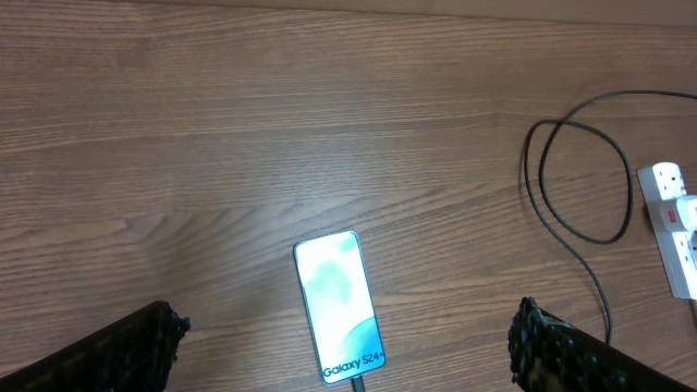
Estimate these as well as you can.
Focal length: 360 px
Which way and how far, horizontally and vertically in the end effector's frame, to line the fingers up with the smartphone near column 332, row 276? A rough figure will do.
2 cm left and 19 cm down
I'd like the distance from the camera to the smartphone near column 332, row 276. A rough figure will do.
40 cm
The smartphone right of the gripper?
no
